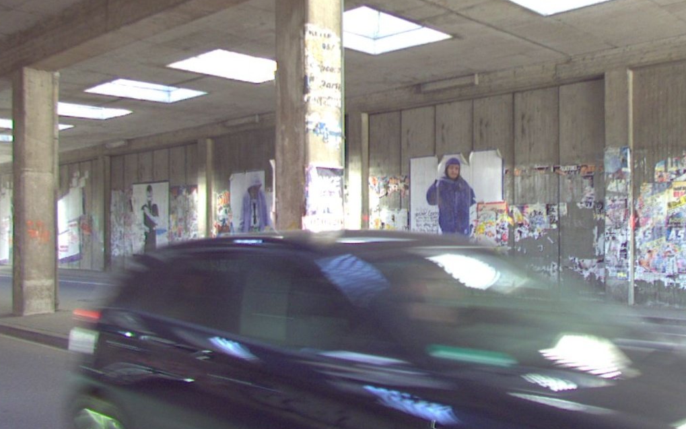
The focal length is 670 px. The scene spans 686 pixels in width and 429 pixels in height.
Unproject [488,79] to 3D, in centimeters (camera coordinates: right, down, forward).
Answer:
(324, -291, 1470)

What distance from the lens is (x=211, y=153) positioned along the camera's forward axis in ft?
74.4

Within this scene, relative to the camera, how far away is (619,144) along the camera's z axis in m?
12.6

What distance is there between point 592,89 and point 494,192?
120 inches

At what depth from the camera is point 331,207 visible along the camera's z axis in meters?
6.86

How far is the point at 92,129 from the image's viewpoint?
23.0 metres

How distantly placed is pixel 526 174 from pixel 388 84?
397cm

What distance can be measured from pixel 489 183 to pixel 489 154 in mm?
644

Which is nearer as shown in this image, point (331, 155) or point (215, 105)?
point (331, 155)

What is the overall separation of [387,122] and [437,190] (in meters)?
2.39

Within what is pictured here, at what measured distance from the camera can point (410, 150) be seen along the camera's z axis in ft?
54.5

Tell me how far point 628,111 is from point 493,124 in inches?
125

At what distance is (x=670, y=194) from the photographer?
475 inches

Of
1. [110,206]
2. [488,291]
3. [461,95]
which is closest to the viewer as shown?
[488,291]

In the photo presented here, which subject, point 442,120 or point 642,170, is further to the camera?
point 442,120

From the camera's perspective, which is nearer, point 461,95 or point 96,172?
point 461,95

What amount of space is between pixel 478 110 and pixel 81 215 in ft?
66.2

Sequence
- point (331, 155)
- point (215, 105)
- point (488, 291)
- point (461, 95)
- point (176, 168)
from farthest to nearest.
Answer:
point (176, 168) > point (215, 105) > point (461, 95) > point (331, 155) > point (488, 291)

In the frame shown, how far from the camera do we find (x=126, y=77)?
15276mm

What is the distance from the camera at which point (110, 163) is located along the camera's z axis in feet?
91.2

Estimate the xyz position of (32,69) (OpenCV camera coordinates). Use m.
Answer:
(-5.16, -2.38, 11.81)

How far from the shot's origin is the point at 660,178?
12.2 metres

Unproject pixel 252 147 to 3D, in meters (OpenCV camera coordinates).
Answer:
(-2.72, -2.00, 20.99)
